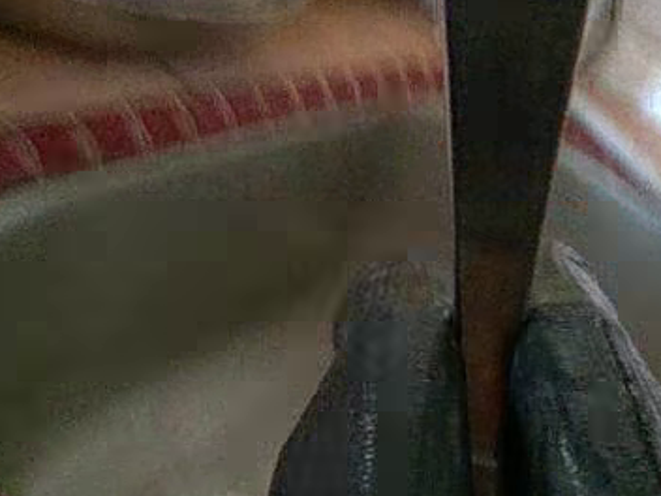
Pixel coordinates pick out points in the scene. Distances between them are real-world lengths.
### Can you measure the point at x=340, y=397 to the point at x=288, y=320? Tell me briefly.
Just about 0.332 m.

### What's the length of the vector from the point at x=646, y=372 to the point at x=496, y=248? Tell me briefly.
Just about 0.018 m.

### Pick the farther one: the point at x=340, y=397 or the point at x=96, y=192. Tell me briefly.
The point at x=96, y=192, I'd say.

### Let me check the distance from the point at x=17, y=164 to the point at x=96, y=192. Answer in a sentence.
My estimate is 0.029 m.

